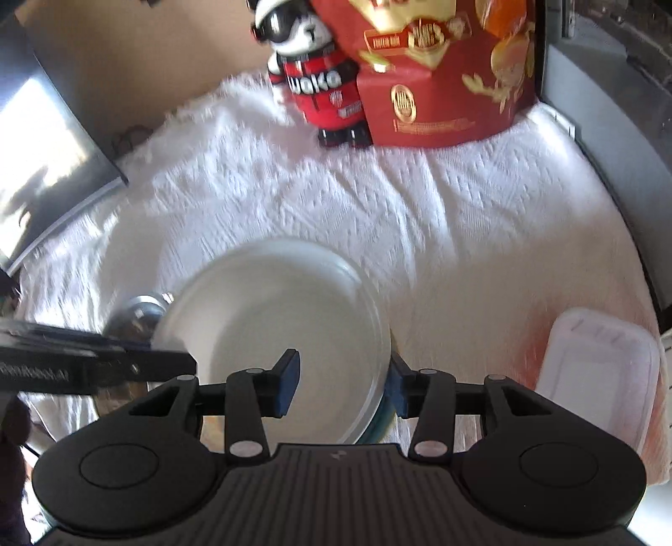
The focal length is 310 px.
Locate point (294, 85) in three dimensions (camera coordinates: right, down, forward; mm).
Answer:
(-51, -227, 308)

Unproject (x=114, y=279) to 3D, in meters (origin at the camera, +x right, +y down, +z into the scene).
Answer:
(-0.345, -0.004, 0.393)

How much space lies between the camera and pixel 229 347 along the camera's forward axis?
0.580ft

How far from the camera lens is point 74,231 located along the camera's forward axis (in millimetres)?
432

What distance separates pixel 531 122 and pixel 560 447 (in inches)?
16.81

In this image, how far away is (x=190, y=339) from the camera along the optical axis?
0.562 feet

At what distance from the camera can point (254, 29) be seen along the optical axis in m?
0.24

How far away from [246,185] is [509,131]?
0.37 m

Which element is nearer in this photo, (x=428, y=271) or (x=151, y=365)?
(x=151, y=365)

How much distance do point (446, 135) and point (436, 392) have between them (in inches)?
13.37

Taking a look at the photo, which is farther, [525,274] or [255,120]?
[255,120]

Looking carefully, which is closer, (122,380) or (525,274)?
(122,380)

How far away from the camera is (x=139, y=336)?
324 mm

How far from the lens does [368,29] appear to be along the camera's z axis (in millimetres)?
225

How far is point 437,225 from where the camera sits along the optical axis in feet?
1.01

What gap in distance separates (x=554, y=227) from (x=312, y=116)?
304 millimetres

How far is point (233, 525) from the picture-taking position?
0.04 m

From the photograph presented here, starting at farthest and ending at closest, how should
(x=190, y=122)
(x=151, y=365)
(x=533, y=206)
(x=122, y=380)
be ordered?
(x=190, y=122) → (x=533, y=206) → (x=151, y=365) → (x=122, y=380)

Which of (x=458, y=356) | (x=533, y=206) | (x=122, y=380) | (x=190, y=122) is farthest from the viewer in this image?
(x=190, y=122)

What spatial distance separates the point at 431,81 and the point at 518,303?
0.769 ft

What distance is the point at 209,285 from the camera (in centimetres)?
17.5

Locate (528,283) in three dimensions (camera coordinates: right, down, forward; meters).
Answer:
(0.177, 0.001, 0.254)

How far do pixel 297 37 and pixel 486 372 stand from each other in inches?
14.11
